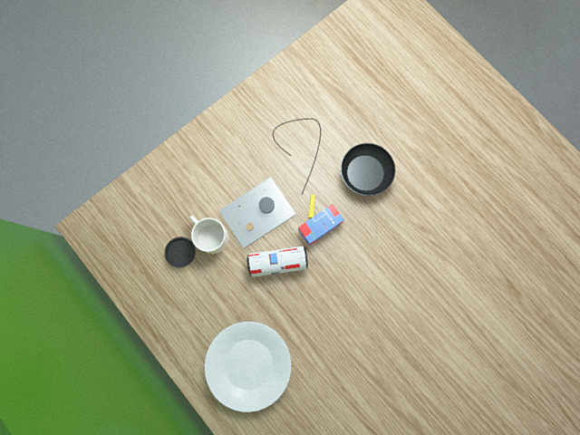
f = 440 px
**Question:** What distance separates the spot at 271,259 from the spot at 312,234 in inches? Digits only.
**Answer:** 4

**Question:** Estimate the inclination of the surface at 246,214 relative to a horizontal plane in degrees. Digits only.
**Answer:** 0

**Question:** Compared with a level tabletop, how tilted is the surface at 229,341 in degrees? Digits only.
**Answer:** 24

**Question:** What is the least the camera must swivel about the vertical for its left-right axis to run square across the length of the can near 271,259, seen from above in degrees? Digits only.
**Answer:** 81

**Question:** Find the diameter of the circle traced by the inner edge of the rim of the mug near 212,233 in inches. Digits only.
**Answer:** 3

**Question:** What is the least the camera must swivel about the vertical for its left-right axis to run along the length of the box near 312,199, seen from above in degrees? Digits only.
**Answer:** 84

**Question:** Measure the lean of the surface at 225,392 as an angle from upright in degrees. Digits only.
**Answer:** 64

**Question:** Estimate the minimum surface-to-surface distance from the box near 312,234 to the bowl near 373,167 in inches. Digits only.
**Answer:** 2

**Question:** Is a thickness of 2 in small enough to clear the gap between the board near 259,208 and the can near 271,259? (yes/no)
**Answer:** No

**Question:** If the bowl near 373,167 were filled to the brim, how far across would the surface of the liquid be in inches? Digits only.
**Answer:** 5

